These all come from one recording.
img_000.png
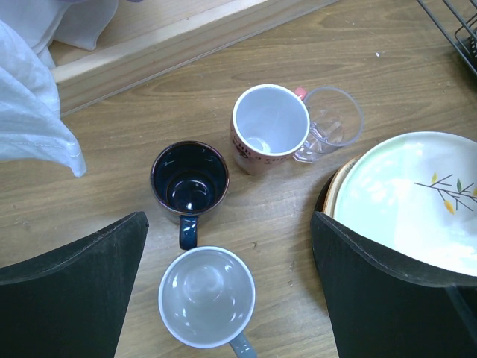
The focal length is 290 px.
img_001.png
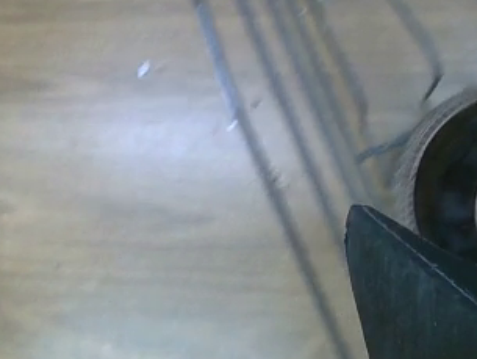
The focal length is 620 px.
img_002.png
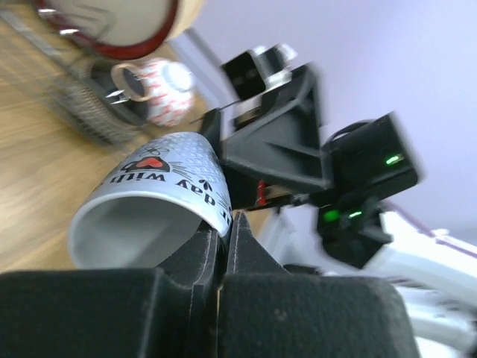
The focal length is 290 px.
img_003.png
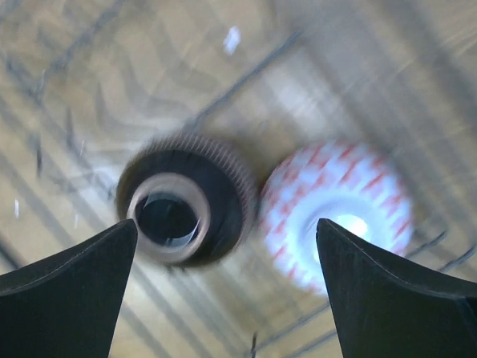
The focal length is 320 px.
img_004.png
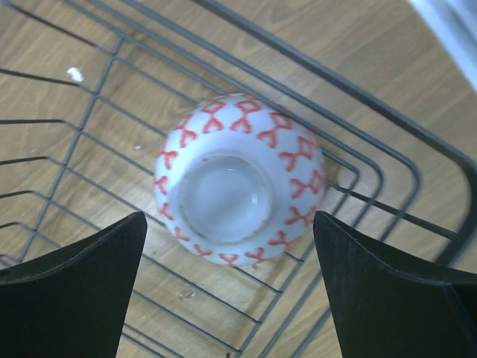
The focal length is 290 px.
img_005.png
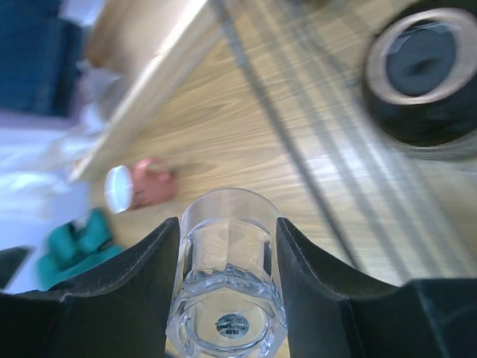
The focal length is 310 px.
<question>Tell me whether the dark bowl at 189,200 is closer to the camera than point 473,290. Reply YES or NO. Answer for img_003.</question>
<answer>NO.</answer>
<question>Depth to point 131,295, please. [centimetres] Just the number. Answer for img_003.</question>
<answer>31.2</answer>
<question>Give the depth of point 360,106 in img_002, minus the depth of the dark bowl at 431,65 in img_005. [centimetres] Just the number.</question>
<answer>41.2</answer>
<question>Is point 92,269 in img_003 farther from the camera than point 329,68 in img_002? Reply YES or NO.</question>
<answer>NO.</answer>
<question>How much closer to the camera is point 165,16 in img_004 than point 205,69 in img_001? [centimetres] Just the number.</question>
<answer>13.2</answer>
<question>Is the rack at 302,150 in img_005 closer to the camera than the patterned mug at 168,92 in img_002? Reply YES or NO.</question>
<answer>YES.</answer>
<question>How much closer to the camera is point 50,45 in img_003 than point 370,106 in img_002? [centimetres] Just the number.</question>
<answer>30.2</answer>
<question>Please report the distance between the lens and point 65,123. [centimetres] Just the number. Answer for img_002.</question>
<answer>36.7</answer>
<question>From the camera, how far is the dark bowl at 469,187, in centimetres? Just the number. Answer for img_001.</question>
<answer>24.4</answer>
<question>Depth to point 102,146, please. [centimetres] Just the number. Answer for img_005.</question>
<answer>62.3</answer>
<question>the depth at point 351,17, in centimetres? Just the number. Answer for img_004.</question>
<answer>20.6</answer>
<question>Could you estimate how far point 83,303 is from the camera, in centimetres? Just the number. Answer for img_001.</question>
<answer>37.2</answer>
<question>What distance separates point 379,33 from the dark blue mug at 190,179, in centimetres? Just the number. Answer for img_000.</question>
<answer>34.7</answer>
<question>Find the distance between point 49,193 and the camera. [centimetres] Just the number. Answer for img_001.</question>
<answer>37.8</answer>
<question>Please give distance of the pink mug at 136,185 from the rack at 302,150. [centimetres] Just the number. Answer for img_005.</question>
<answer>24.9</answer>
